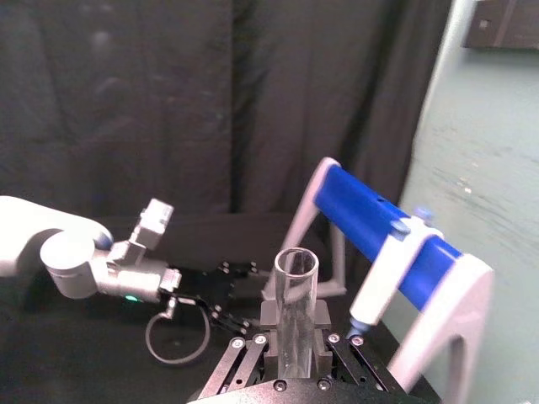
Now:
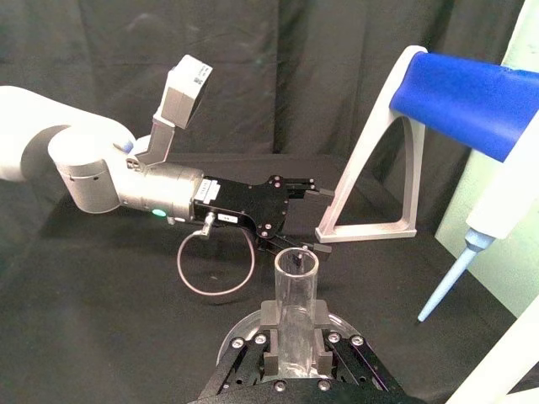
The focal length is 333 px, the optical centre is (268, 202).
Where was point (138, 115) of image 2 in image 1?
[108, 183]
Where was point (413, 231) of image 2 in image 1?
[344, 289]
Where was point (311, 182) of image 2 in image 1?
[252, 265]
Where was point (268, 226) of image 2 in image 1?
[217, 308]
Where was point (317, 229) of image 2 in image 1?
[262, 291]
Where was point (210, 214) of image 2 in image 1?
[173, 298]
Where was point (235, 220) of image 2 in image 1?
[192, 302]
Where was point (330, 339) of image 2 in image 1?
on the gripper
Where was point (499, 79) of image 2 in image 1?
[374, 206]
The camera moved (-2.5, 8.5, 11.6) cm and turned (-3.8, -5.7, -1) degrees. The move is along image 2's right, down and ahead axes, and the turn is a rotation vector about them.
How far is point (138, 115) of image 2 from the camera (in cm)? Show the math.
Match in image 1: (108, 183)
Lens distortion: small
Without the rotation = (108, 183) rotated by (3.8, 5.7, 1) degrees = (147, 160)
Shift in y = 160 − 115 = 45 px
Pixels from centre = 160 − 202 = -42 px
Depth = (focal length × move down − pixels from centre × move ahead) ÷ shift = (333 × 8.5 − (-42) × 11.6) ÷ 45 = (2830.5 − (-487.2)) ÷ 45 = 3317.7 ÷ 45 = 73.7 cm
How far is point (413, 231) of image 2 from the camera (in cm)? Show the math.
Match in image 1: (344, 289)
Lens distortion: small
Without the rotation = (344, 289) rotated by (3.8, 5.7, 1) degrees = (377, 269)
Shift in y = 269 − 231 = 38 px
Pixels from centre = 269 − 202 = 67 px
Depth = (focal length × move down − pixels from centre × move ahead) ÷ shift = (333 × 8.5 − 67 × 11.6) ÷ 38 = (2830.5 − 777.2) ÷ 38 = 2053.3 ÷ 38 = 54.0 cm
